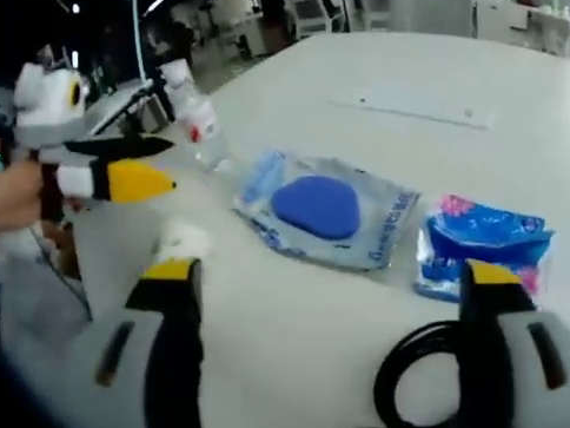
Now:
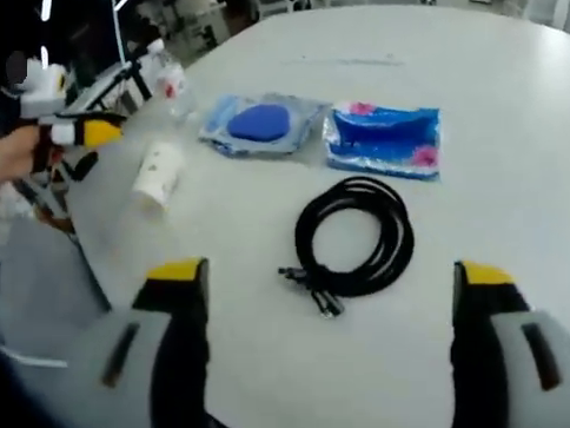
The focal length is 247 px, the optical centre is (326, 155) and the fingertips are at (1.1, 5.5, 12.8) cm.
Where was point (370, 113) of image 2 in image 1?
[465, 215]
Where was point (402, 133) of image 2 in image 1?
[507, 254]
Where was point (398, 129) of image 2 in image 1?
[506, 250]
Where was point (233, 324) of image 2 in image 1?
out of view
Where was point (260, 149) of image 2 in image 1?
[323, 254]
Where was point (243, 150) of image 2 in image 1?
[297, 249]
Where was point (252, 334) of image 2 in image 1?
out of view
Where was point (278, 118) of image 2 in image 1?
[344, 203]
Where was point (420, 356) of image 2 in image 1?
out of view
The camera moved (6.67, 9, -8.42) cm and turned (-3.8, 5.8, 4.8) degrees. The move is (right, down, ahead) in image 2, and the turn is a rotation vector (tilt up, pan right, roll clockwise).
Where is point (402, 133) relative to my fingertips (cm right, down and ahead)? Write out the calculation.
Same point in image 1: (507, 254)
Lens distortion: too large to triangulate
Depth: about 27.1 cm
Right of the camera: about 8.6 cm
Down from the camera: about -2.5 cm
From the fingertips = (right, down, depth) - fingertips = (8.6, -2.5, 27.1) - (1.1, 5.5, 12.8) = (7.5, -8.0, 14.3) cm
Between the fingers? no
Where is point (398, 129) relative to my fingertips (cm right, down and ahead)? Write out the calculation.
Same point in image 1: (506, 250)
Lens distortion: too large to triangulate
Depth: about 27.0 cm
Right of the camera: about 8.2 cm
Down from the camera: about -3.0 cm
From the fingertips = (right, down, depth) - fingertips = (8.2, -3.0, 27.0) - (1.1, 5.5, 12.8) = (7.1, -8.5, 14.2) cm
Between the fingers? no
